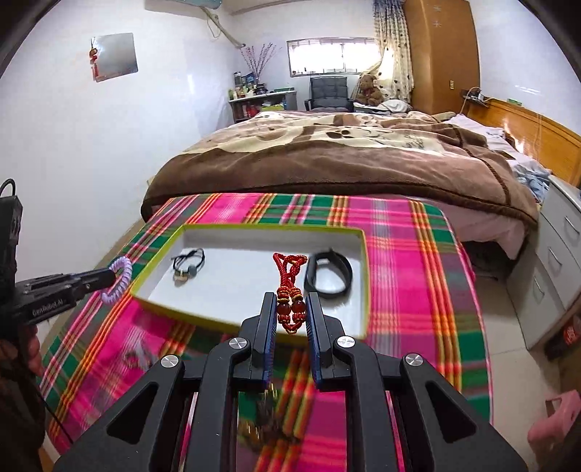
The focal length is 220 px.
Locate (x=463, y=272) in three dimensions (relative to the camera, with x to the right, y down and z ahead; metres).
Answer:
(0.236, 0.039, 0.232)

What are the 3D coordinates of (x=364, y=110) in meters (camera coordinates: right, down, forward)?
(0.811, -1.441, 2.004)

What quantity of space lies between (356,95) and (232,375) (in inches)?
113.21

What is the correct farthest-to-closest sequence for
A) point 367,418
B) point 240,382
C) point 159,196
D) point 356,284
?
1. point 159,196
2. point 356,284
3. point 240,382
4. point 367,418

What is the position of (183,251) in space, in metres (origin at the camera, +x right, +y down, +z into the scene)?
(-0.171, 0.012, 0.337)

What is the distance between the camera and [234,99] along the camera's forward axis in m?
2.246

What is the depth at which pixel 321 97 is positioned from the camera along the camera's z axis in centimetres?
227.5

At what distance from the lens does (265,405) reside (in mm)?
157

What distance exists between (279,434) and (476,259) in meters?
1.152

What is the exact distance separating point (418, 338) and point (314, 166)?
0.639 metres

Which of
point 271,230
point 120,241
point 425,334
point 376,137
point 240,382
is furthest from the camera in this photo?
point 120,241

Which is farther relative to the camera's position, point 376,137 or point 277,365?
point 376,137

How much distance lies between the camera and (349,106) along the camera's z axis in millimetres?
2117

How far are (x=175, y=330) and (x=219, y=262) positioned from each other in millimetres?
117

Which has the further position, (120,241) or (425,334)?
(120,241)

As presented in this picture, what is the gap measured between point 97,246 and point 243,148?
1156 mm

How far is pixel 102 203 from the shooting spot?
106.9cm

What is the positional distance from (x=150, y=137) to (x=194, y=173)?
1078mm

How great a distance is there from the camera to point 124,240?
4.215 feet

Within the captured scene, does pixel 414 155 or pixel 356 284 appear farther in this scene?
pixel 414 155

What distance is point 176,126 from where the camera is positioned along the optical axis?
63.19 inches

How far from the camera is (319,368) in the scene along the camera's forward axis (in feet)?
0.217

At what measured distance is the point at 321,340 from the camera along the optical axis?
7.7cm
